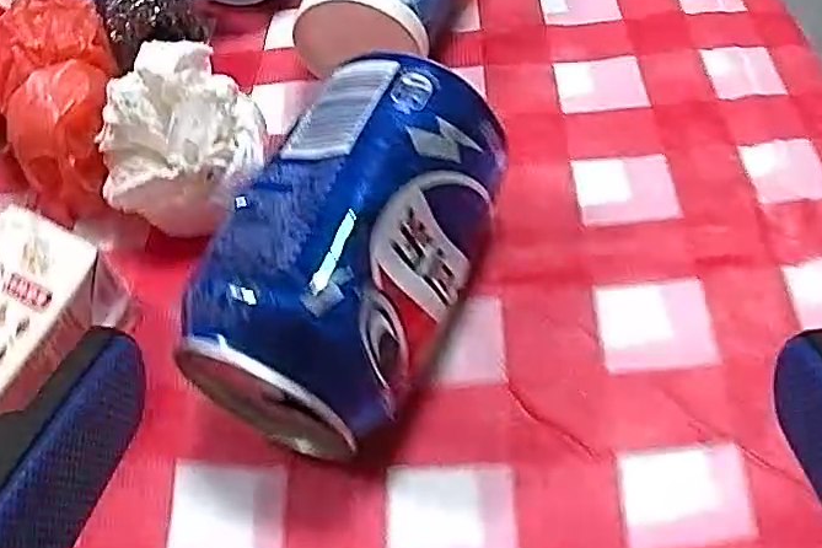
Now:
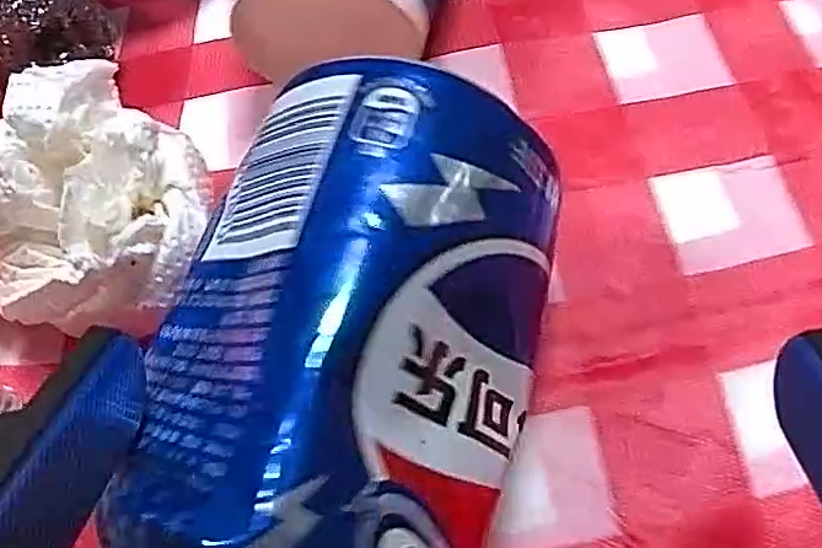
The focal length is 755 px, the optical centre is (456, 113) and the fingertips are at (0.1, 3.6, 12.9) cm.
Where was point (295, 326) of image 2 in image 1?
[343, 192]
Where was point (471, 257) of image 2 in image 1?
[448, 181]
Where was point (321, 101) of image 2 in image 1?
[368, 74]
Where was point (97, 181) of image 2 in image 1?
[194, 117]
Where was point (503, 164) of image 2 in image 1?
[474, 132]
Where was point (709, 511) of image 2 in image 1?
[573, 378]
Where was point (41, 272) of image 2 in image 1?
[144, 173]
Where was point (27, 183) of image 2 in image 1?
[146, 114]
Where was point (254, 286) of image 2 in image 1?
[321, 171]
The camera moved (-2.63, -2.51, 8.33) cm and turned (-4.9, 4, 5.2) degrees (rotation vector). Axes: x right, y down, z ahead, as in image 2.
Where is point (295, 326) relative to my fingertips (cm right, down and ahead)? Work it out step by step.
Same point in image 1: (343, 192)
Lens distortion: small
Without the rotation = (343, 192) rotated by (4.9, -4, -5.2) degrees = (294, 140)
Disparity in y = 140 − 326 = -186 px
Pixels from centre = 140 − 113 = 27 px
Depth = (focal length × move down − pixels from centre × move ahead) / disparity = (755 × (-2.51) − 27 × 8.33) / (-186) = (-1895.05 − 224.91) / (-186) = -2119.96 / (-186) = 11.4 cm
Right of the camera ≈ -2.5 cm
Down from the camera ≈ 3.4 cm
From the fingertips = (right, down, depth) − fingertips = (-2.5, 3.4, 11.4) − (0.1, 3.6, 12.9) = (-2.6, -0.2, -1.5) cm
Is that point where the fingertips would close? maybe
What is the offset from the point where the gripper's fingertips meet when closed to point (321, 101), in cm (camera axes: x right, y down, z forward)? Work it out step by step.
Same point in image 1: (368, 74)
Lens distortion: small
Without the rotation = (368, 74) rotated by (4.9, -4, -5.2) degrees = (307, 19)
Disparity in y = 19 − 101 = -82 px
Pixels from centre = 19 − 113 = -94 px
Depth = (focal length × move down − pixels from centre × move ahead) / disparity = (755 × (-2.51) − (-94) × 8.33) / (-82) = (-1895.05 − (-783.02)) / (-82) = -1112.03 / (-82) = 13.6 cm
Right of the camera = (x − centre x) × depth / focal length = (321 − 456) × 13.6 / 755 = -2.4 cm
Down from the camera = (y − centre y) × depth / focal length = (101 − 113) × 13.6 / 755 = -0.2 cm
From the fingertips = (right, down, depth) − fingertips = (-2.4, -0.2, 13.6) − (0.1, 3.6, 12.9) = (-2.5, -3.8, 0.7) cm
Is that point where the fingertips would close? no
